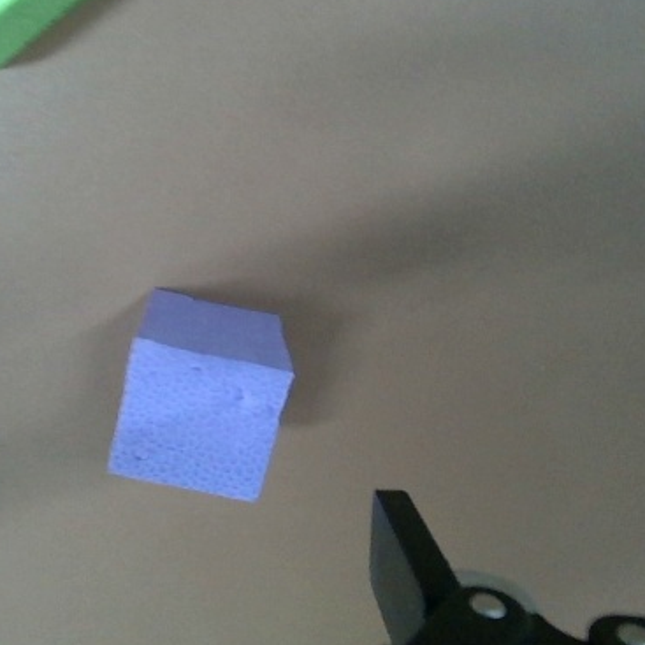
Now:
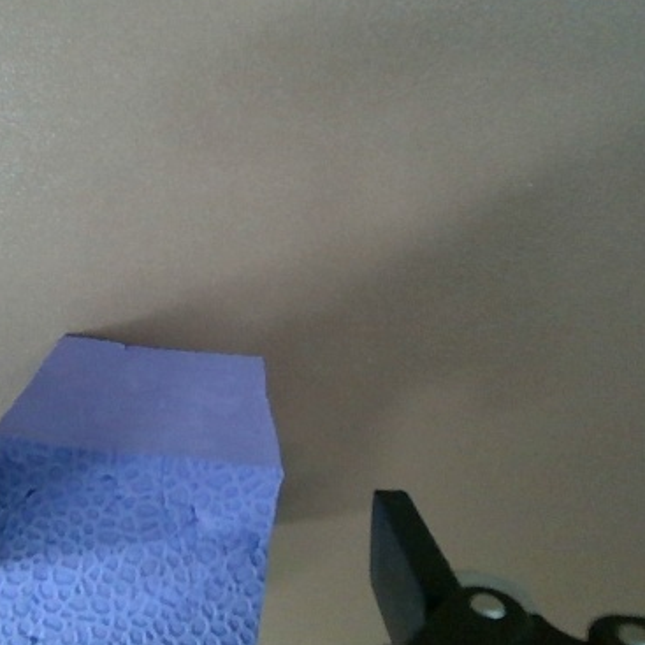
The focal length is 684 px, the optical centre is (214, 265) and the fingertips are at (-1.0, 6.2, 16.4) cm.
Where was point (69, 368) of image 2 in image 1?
[165, 308]
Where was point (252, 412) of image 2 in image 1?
[274, 343]
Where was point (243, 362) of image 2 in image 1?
[268, 316]
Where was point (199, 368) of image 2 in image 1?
[241, 316]
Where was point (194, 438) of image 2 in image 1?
[243, 352]
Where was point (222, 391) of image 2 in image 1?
[256, 330]
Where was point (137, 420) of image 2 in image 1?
[211, 339]
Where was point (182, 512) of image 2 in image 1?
[235, 391]
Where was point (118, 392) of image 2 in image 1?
[196, 324]
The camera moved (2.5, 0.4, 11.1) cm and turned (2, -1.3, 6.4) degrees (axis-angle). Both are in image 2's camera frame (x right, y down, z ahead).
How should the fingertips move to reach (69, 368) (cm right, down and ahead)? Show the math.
Match in image 1: (165, 308)
Lens distortion: small
With the camera's turn undone = (165, 308) rotated by (-2, 1.3, -6.4) degrees = (187, 336)
Shift in x = 187 - 69 = 118 px
Pixels from centre = 187 - 214 = -27 px
Depth = (focal length * move right - pixels from centre * move ahead) / shift = (684 * 2.5 - (-27) * 11.1) / 118 = (1710 - (-299.7)) / 118 = 2009.7 / 118 = 17.0 cm
Right of the camera = (x - centre x) * depth / focal length = (69 - 214) * 17.0 / 684 = -3.6 cm
Down from the camera = (y - centre y) * depth / focal length = (368 - 265) * 17.0 / 684 = 2.6 cm
From the fingertips = (right, down, depth) - fingertips = (-3.6, 2.6, 17.0) - (-1.0, 6.2, 16.4) = (-2.6, -3.6, 0.6) cm
Would the fingertips close on that exact spot? no
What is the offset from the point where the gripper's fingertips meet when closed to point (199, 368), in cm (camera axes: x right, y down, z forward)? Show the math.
Match in image 1: (241, 316)
Lens distortion: small
With the camera's turn undone = (241, 316) rotated by (-2, 1.3, -6.4) degrees = (264, 336)
Shift in x = 264 - 199 = 65 px
Pixels from centre = 264 - 214 = 50 px
Depth = (focal length * move right - pixels from centre * move ahead) / shift = (684 * 2.5 - 50 * 11.1) / 65 = (1710 - 555) / 65 = 1155 / 65 = 17.8 cm
Right of the camera = (x - centre x) * depth / focal length = (199 - 214) * 17.8 / 684 = -0.4 cm
Down from the camera = (y - centre y) * depth / focal length = (368 - 265) * 17.8 / 684 = 2.7 cm
From the fingertips = (right, down, depth) - fingertips = (-0.4, 2.7, 17.8) - (-1.0, 6.2, 16.4) = (0.6, -3.5, 1.4) cm
Would the fingertips close on that exact spot? no
